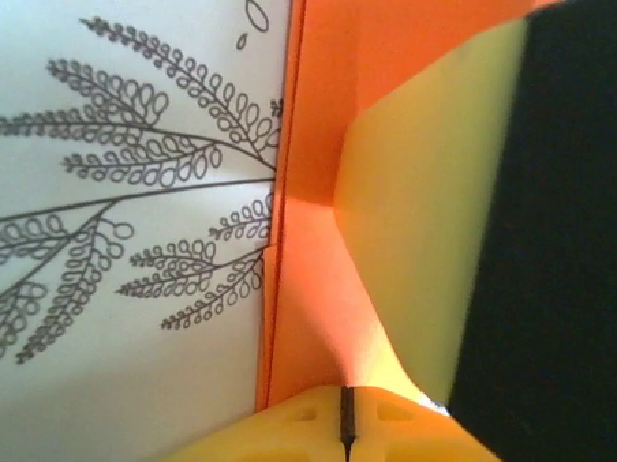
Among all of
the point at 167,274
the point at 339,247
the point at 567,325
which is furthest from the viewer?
the point at 339,247

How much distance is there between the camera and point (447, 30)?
93 millimetres

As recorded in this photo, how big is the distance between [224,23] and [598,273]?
4.9 cm

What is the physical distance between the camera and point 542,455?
4.4cm

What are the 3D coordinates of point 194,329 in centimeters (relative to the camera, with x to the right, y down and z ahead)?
(-1.5, 1.3, 7.1)

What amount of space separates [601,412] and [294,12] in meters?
0.06

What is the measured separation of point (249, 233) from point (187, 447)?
2.9 centimetres

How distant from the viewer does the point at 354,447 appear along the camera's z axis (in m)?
0.07

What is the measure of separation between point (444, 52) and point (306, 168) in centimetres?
3.7

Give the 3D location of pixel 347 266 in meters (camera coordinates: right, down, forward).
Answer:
(0.007, 0.006, 0.089)

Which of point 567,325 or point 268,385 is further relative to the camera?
point 268,385

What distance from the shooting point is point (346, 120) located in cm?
8.1

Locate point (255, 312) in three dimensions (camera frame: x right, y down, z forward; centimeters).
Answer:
(-0.8, 1.2, 7.8)

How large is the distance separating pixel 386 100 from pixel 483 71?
0.02 meters

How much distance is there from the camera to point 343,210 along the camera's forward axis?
7.8 centimetres

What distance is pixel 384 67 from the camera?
0.275ft

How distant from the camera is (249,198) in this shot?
0.07 m

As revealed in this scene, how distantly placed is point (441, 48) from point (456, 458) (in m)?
0.07

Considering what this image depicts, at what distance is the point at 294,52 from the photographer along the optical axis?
0.07 meters

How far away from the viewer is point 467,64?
0.157 feet

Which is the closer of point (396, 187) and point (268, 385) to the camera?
point (396, 187)

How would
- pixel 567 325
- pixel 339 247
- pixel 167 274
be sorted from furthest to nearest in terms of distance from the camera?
pixel 339 247 → pixel 167 274 → pixel 567 325
